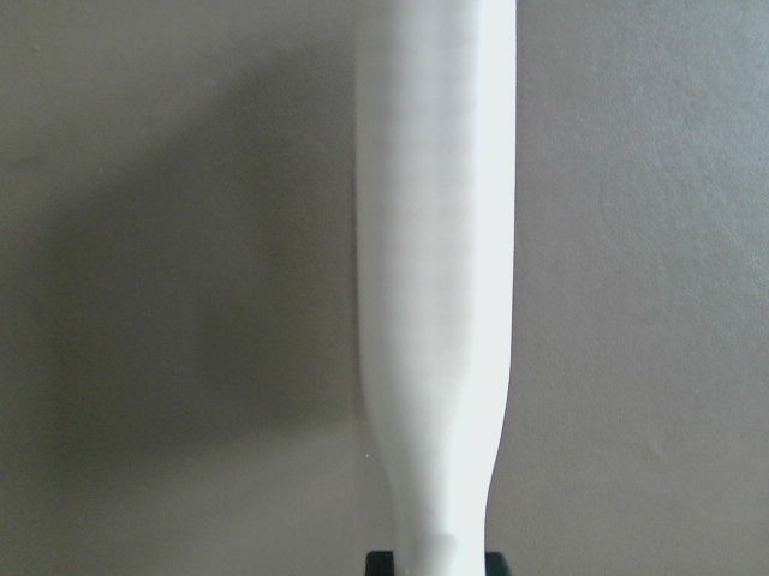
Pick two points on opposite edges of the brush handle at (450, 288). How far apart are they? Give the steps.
Actual span ≈ 3.0 cm
Edges: (358, 288), (511, 288)
Apparent span = 511 - 358 = 153 px
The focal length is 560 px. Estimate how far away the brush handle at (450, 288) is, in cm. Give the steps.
Distance = focal length × actual span / apparent span = 560 × 3.0 / 153 = 11.0 cm
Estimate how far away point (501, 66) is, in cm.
10.4
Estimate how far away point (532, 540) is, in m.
0.22
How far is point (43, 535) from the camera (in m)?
0.22
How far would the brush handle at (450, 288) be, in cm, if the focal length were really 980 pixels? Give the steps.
Distance = focal length × actual span / apparent span = 980 × 3.0 / 153 = 19.2 cm
